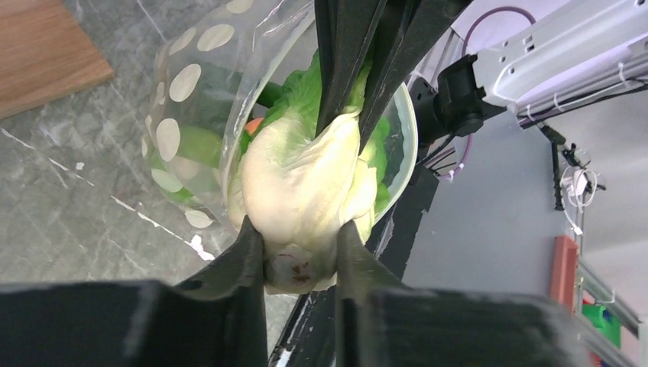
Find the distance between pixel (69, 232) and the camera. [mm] Looks like 283 mm.
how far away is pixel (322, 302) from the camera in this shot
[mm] 386 mm or so.
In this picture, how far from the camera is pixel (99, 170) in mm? The camera is 306 mm from pixel (99, 170).
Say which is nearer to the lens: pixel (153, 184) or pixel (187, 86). Pixel (187, 86) sits closer.
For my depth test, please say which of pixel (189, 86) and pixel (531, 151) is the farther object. That would be pixel (531, 151).
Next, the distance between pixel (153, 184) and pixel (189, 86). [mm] Just about 152 mm.
